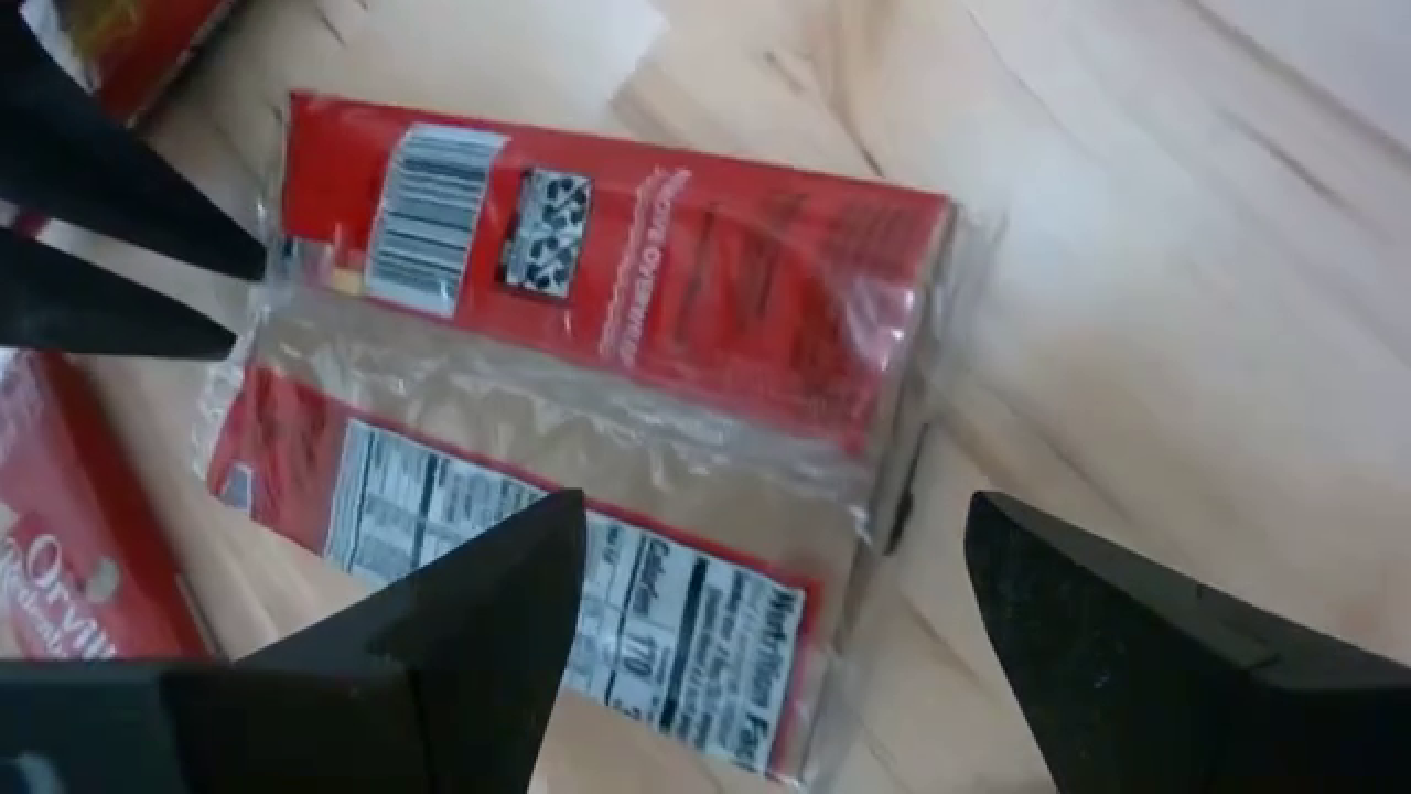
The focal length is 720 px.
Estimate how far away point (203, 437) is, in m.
0.19
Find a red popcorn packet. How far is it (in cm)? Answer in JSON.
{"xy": [717, 276], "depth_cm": 11.9}
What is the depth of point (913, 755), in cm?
11.2
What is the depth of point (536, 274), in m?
0.13
